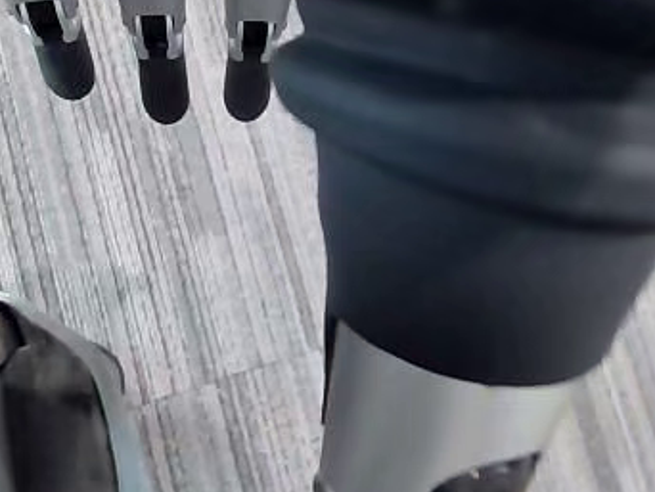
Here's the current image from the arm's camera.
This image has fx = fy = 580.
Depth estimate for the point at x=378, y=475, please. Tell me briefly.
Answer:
Its depth is about 80 millimeters.
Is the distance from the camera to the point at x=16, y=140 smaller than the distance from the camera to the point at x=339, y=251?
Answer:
no
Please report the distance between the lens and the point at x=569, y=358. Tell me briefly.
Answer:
It's roughly 68 millimeters from the lens.
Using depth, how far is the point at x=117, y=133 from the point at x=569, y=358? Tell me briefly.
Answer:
Close to 398 millimeters.
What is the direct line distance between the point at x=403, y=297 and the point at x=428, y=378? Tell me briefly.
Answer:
Roughly 11 millimeters.
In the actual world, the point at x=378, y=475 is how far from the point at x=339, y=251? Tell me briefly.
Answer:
Approximately 33 millimeters.
